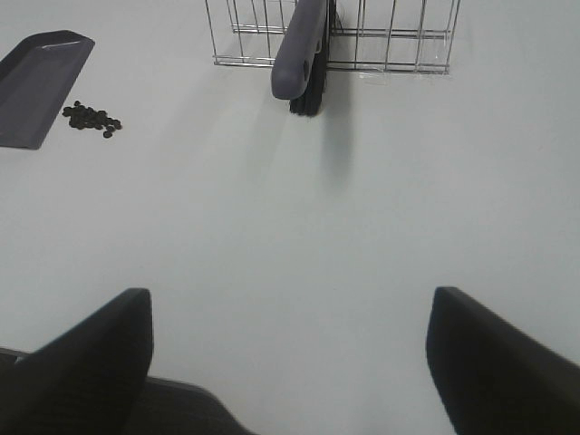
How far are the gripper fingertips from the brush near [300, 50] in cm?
28.7 cm
